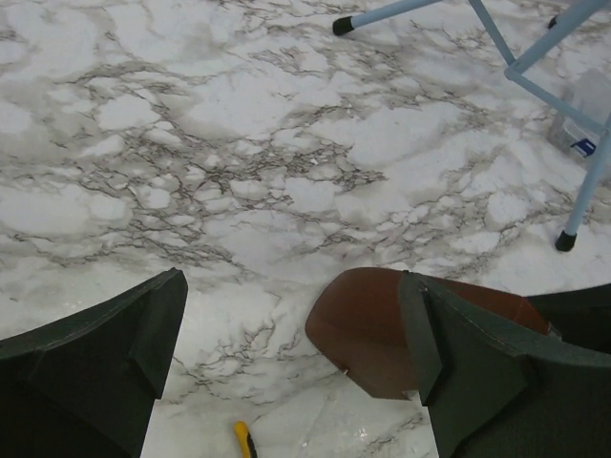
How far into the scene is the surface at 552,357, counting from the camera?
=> About 66 mm.
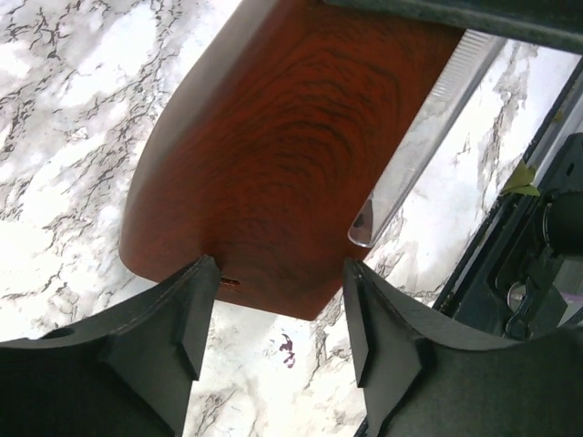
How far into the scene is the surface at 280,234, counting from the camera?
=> About 139 mm.
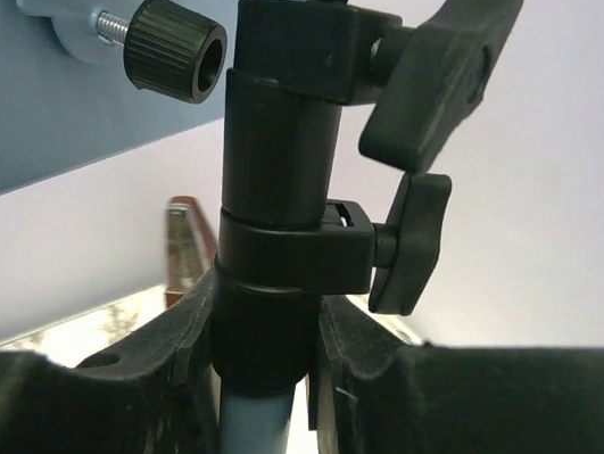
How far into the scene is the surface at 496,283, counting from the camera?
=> About 504 mm.
